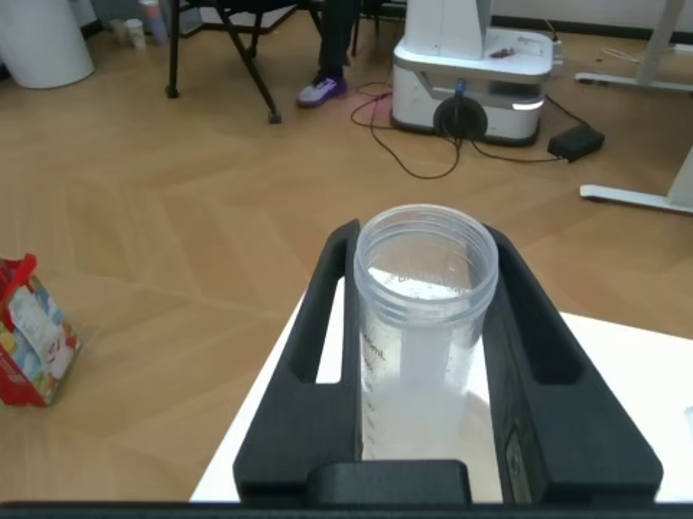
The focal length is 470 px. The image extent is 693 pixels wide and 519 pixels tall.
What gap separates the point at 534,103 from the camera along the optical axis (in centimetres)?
162.7

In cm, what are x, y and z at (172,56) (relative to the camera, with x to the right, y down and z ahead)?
(-72.7, -85.2, 199.8)

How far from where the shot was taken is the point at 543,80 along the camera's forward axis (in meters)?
1.579

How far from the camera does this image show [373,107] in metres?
2.000

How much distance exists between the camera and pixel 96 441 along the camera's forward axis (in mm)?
995

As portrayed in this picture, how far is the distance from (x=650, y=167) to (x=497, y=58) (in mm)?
680

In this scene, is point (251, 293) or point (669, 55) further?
point (669, 55)

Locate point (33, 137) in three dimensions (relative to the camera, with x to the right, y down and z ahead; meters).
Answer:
(-1.239, -0.485, 1.924)

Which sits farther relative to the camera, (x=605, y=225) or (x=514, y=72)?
(x=514, y=72)

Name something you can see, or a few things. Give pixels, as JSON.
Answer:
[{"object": "empty clear tube", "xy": [420, 312]}]

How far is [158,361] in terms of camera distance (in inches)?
44.42

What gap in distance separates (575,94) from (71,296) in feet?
6.875

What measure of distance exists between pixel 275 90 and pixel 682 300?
179.3 centimetres

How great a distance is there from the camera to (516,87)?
162.9cm

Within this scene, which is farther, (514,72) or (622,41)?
(622,41)

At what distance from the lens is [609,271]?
125.4 centimetres

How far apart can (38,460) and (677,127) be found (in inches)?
91.70

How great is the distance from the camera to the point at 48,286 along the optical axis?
1.331 m
